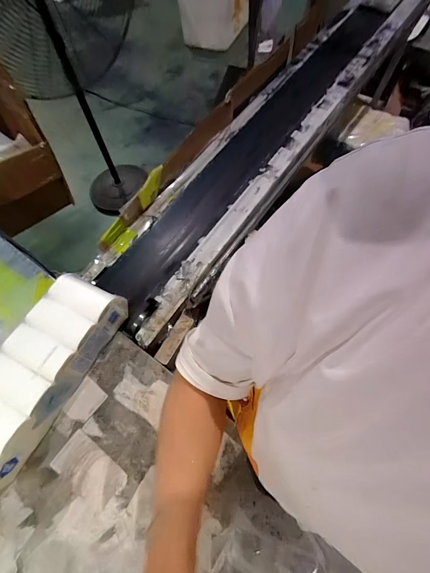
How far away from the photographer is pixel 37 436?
1.518 feet

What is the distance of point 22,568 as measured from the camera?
15.85 inches

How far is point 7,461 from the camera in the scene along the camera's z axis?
42.3 centimetres

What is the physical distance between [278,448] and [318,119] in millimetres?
1008

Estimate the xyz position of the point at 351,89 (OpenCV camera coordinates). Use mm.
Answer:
(463, -669, 1022)

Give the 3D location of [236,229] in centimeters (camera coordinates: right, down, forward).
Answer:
(5.3, -14.0, 71.2)

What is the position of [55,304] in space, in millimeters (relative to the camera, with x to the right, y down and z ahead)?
(-310, 37, 518)

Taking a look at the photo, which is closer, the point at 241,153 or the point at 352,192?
the point at 352,192

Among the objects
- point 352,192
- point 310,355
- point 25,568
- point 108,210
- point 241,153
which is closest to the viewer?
point 352,192

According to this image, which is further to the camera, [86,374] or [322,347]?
[86,374]

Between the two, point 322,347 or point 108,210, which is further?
point 108,210

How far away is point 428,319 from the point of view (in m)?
0.145

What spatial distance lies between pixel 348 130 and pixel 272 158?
2.422 feet

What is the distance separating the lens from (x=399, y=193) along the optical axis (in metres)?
0.150

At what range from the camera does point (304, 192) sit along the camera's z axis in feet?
0.616

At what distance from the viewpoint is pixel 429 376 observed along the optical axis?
14.2 centimetres

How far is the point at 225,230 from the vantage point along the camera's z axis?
2.314ft

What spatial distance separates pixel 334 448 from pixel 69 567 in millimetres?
513

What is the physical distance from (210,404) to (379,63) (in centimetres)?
141.0

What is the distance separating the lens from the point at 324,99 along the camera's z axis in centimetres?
99.9

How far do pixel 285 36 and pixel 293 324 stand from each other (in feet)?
8.314

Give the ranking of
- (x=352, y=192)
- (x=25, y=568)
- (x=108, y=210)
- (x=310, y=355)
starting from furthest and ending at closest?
(x=108, y=210) > (x=25, y=568) > (x=310, y=355) > (x=352, y=192)

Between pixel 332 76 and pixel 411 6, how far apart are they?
540mm
